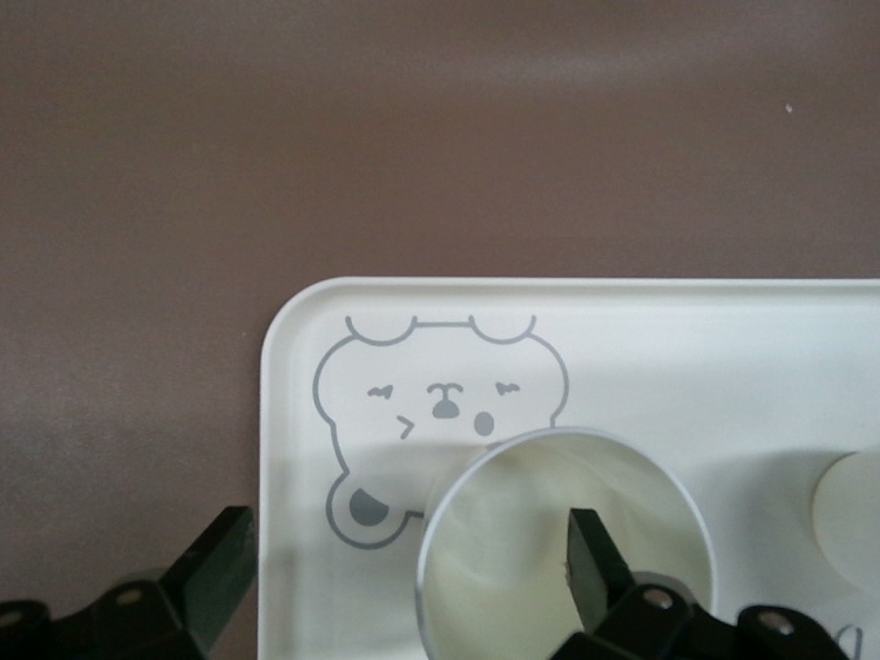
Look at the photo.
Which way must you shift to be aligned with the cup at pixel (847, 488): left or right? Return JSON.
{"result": "right"}
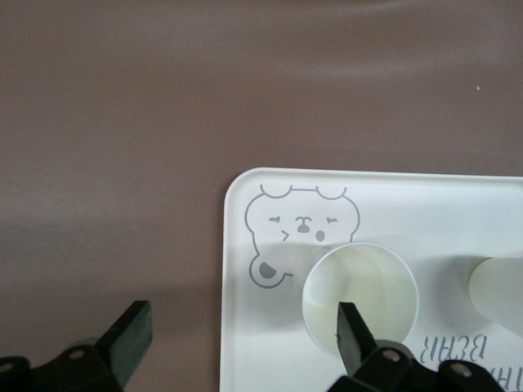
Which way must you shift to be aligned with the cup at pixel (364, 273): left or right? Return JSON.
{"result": "right"}
